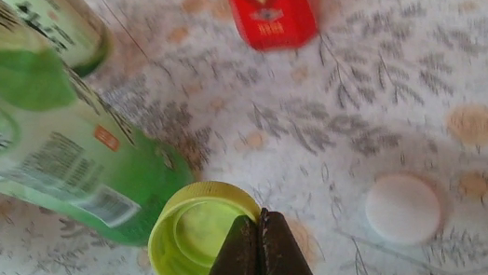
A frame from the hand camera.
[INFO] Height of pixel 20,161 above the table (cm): 12.9
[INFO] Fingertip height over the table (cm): 12.9
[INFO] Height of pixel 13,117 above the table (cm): 14.5
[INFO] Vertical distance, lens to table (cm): 22.4
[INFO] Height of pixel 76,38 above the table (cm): 6.4
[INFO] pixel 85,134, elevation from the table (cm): 11.1
